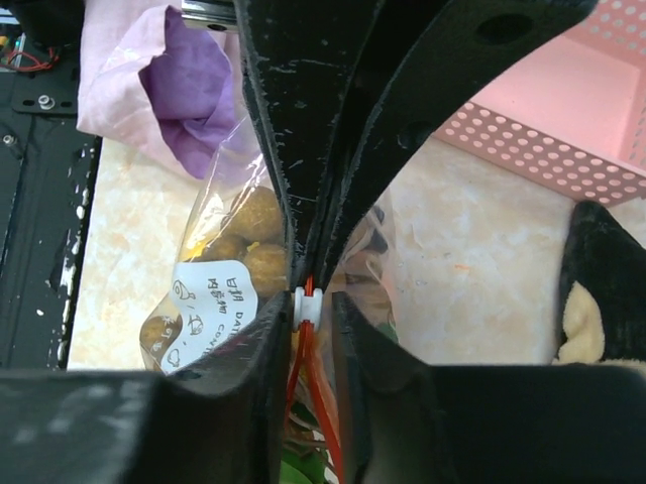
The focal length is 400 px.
Estimate the extra distance from the camera to the pink perforated basket @ x=565, y=111 compared with the olive-brown grapes @ x=252, y=217. (Unit: cm) Number only.

25.0

Estimate the extra distance from the camera to the point at x=633, y=127 compared with the slider @ x=309, y=306. (Unit: cm) Number only.

27.8

Estimate the extra distance from the camera to the point at x=76, y=168 compared with the point at x=412, y=19. (Unit: cm) Number only.

31.5

Estimate the extra distance from the camera to the point at x=61, y=174 compared with the strip @ x=321, y=403. (Unit: cm) Number only.

24.2

